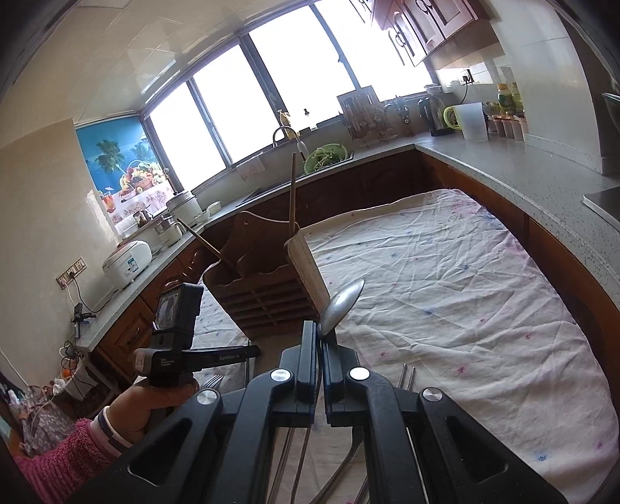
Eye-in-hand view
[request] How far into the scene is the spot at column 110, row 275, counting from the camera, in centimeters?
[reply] 105.8 centimeters from the camera.
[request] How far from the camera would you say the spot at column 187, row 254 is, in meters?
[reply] That's 1.357 meters.
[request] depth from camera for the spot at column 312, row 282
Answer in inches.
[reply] Approximately 12.8 inches.
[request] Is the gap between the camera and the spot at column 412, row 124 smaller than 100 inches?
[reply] yep
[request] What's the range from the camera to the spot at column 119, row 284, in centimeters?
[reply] Looks like 109.9 centimeters.
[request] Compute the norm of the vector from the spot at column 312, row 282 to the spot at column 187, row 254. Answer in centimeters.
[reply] Looks like 131.0 centimeters.
